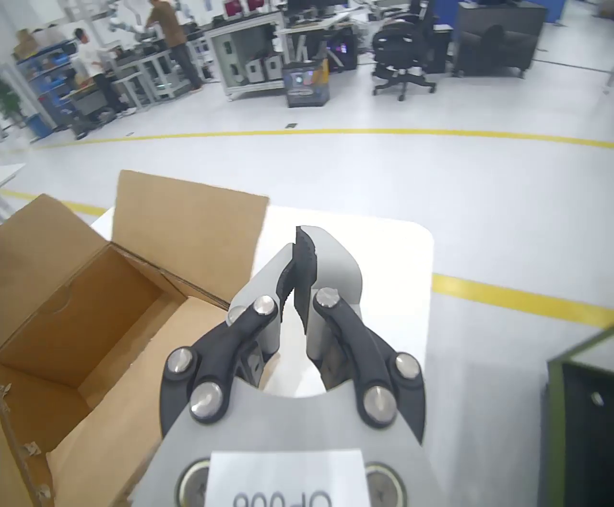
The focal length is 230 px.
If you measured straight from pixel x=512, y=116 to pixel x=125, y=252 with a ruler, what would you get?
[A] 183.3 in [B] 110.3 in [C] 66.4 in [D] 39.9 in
[B] 110.3 in
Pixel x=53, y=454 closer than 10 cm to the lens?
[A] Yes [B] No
[B] No
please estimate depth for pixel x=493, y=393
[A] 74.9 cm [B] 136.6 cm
[A] 74.9 cm
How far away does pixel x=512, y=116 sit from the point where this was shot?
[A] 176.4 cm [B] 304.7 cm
[A] 176.4 cm
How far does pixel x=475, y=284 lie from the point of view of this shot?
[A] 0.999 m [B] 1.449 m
[A] 0.999 m
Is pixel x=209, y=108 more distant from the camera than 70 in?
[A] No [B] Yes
[B] Yes
